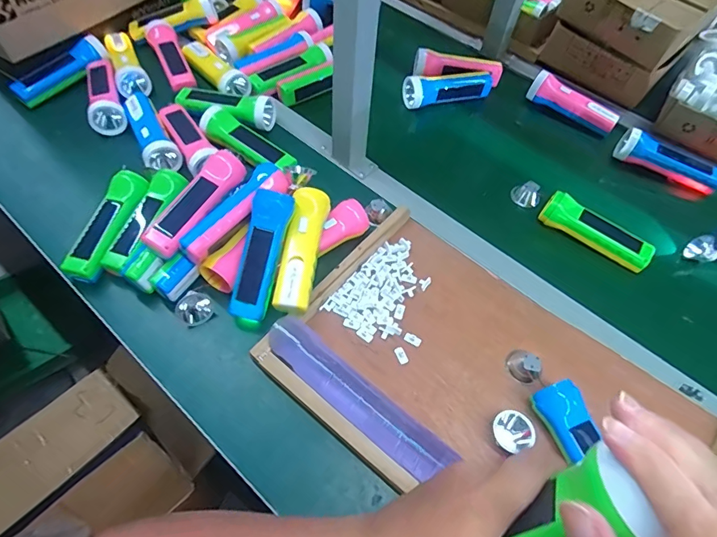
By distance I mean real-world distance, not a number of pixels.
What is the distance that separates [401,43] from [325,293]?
68.9 centimetres

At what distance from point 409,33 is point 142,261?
2.474 ft

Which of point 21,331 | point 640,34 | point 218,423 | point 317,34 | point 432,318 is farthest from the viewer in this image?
point 21,331

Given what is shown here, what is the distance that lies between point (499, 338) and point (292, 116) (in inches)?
19.20

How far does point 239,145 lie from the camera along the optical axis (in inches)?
27.28

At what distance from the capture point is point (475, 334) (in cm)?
55.4

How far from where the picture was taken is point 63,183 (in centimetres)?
66.7

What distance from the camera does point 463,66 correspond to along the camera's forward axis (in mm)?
824

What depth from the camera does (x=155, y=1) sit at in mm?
868

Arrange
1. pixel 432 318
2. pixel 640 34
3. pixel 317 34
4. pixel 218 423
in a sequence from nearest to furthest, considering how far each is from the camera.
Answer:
1. pixel 218 423
2. pixel 432 318
3. pixel 640 34
4. pixel 317 34

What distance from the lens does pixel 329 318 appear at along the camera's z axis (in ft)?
1.838

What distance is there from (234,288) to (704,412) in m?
0.571

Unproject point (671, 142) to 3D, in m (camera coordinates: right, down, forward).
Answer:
(0.549, -0.220, 0.786)

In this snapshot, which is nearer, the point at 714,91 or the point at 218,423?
the point at 218,423

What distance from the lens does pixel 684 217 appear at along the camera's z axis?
2.436 ft

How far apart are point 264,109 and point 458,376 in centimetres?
50.1

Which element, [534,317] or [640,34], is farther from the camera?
[640,34]

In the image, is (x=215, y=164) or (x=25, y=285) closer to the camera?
(x=215, y=164)

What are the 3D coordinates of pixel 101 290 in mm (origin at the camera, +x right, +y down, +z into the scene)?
(-337, 29, 590)

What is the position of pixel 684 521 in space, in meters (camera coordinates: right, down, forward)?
(0.123, 0.096, 0.169)

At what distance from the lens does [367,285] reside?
0.582 m

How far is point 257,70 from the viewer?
779 mm

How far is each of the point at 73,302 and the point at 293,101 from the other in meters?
0.989
